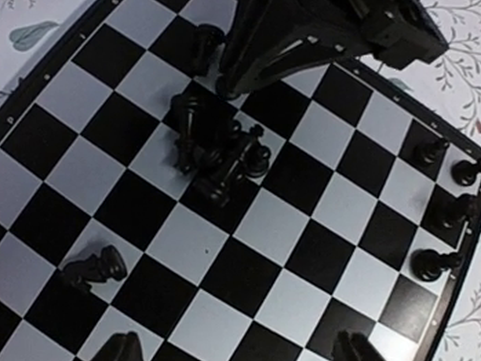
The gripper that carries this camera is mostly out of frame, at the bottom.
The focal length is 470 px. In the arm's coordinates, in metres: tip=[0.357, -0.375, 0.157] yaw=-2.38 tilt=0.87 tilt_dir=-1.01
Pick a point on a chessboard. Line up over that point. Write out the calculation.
Chessboard: pixel (239, 292)
Going straight down, the gripper lands at: (178, 327)
Gap right in the image: about 0.030 m
Gap up in the image: about 0.018 m
Image right, in the arm's axes = (cos(yaw), sin(yaw)) = (cos(-2.38), sin(-2.38)) = (-0.724, -0.690)
Image up, in the arm's axes = (-sin(yaw), cos(yaw)) = (0.690, -0.724)
Move = gap right * image right + gap up * image up = 0.030 * (-0.724, -0.690) + 0.018 * (0.690, -0.724) = (-0.009, -0.034) m
Target = tip + move = (0.357, -0.375) + (-0.009, -0.034) = (0.348, -0.409) m
Distance to move = sqrt((-0.009)^2 + (-0.034)^2) = 0.035 m
Lined up already (within 0.02 m)? 0.035 >= 0.02, so no
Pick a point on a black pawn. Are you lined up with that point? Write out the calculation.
Black pawn: pixel (429, 265)
Going straight down, the gripper lands at: (178, 327)
Gap right in the image: about 0.138 m
Gap up in the image: about 0.029 m
Image right, in the arm's axes = (cos(yaw), sin(yaw)) = (cos(-2.38), sin(-2.38)) = (-0.724, -0.690)
Image up, in the arm's axes = (-sin(yaw), cos(yaw)) = (0.690, -0.724)
Move = gap right * image right + gap up * image up = 0.138 * (-0.724, -0.690) + 0.029 * (0.690, -0.724) = (-0.080, -0.116) m
Target = tip + move = (0.357, -0.375) + (-0.080, -0.116) = (0.277, -0.491) m
Distance to move = sqrt((-0.080)^2 + (-0.116)^2) = 0.141 m
Lined up (within 0.02 m)? 0.141 >= 0.02, so no
